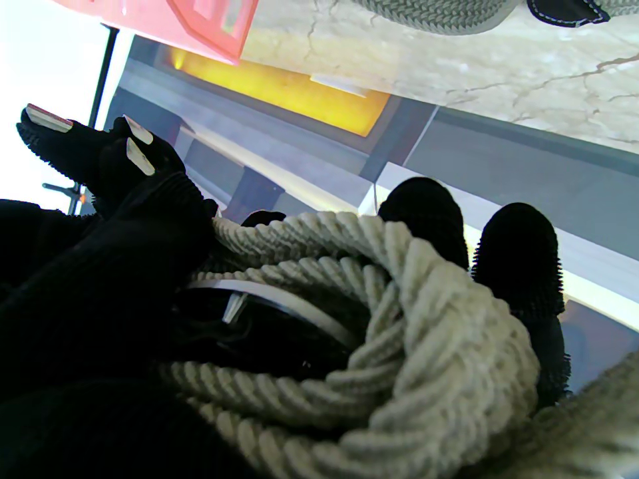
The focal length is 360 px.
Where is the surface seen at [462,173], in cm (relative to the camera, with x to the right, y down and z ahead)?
(15.9, -7.3, 40.3)

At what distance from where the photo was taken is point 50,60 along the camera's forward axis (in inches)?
33.14

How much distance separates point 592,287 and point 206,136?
2.206 ft

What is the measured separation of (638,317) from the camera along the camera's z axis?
281mm

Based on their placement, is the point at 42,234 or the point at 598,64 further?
the point at 598,64

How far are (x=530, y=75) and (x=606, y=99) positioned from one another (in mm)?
52

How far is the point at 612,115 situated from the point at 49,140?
0.342 metres

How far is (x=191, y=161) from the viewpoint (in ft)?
2.428

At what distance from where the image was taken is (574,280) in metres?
0.314

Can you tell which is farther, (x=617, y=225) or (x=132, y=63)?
(x=132, y=63)

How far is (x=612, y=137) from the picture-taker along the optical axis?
0.301m

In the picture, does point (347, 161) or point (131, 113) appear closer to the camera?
point (347, 161)

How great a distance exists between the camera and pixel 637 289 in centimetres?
28.6

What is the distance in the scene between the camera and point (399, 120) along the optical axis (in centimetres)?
47.2

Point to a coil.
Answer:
(379, 346)

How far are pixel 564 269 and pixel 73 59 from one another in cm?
105.0

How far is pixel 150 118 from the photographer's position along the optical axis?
0.859 meters

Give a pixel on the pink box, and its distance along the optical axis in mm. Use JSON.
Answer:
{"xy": [179, 19], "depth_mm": 221}

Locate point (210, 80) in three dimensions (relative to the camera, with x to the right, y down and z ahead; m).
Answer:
(-0.226, -0.327, 0.770)
